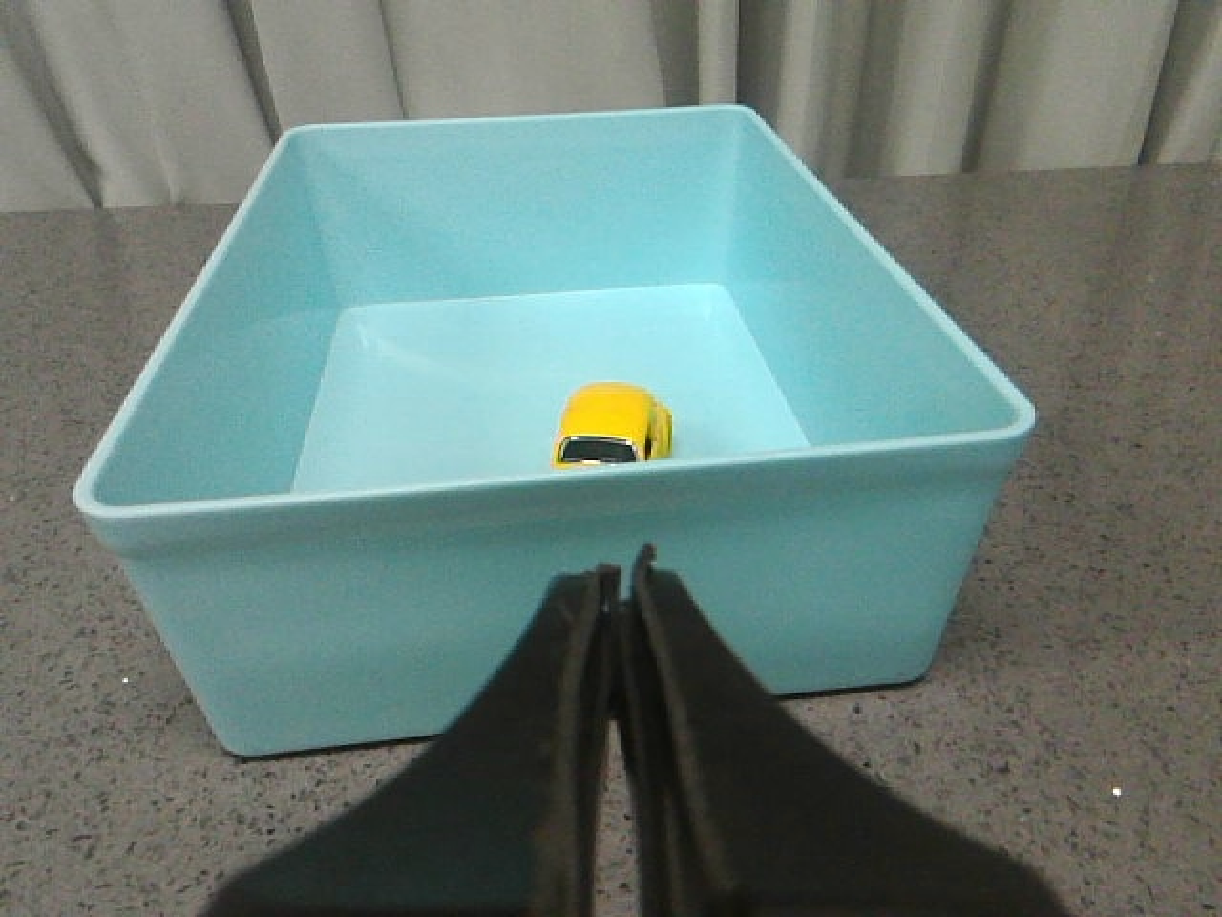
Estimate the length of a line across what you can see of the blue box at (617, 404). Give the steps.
Actual size: about 24.0 cm
Endpoints: (86, 464), (991, 362)
Apparent size = sqrt((991 - 86)^2 + (464 - 362)^2) = 911 px
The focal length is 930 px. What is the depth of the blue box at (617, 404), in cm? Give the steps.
Distance = focal length * actual size / apparent size = 930 * 24.0 / 911 = 24.5 cm
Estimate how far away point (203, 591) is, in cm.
23.2
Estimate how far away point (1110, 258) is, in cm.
56.5
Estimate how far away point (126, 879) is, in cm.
24.9
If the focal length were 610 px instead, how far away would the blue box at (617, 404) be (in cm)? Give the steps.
Distance = focal length * actual size / apparent size = 610 * 24.0 / 911 = 16.1 cm
